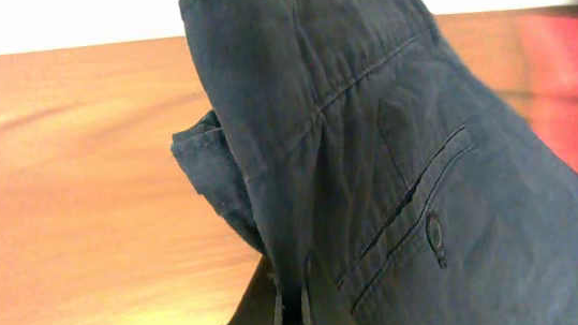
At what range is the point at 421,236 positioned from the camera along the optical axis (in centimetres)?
23.5

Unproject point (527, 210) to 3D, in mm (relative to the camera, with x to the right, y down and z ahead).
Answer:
(176, 36, 257)

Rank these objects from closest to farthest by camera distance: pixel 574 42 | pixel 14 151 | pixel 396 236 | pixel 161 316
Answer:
pixel 396 236, pixel 161 316, pixel 14 151, pixel 574 42

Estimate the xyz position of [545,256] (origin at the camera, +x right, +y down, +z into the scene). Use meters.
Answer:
(0.183, 0.067, 0.247)

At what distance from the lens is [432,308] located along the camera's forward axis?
0.735ft

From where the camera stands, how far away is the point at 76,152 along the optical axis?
28.5cm

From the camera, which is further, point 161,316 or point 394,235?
point 161,316

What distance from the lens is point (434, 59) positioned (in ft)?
0.965

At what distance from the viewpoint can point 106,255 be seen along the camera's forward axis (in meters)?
0.263

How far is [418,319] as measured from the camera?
0.722ft

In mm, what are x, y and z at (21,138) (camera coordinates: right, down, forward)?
(-223, -20, 288)

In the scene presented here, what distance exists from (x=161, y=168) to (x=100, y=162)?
5.1cm

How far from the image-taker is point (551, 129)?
300mm

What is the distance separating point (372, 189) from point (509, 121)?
14.9 centimetres

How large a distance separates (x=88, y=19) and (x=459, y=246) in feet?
1.057

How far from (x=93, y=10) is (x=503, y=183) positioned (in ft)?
1.106

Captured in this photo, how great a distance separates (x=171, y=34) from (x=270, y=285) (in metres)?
0.277

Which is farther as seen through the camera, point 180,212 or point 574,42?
point 574,42

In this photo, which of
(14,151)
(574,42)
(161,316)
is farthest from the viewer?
(574,42)

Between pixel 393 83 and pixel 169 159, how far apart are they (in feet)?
0.622

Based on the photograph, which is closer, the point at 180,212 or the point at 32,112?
the point at 180,212

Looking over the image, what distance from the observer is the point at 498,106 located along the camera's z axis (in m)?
0.294

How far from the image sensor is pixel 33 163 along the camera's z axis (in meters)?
0.282
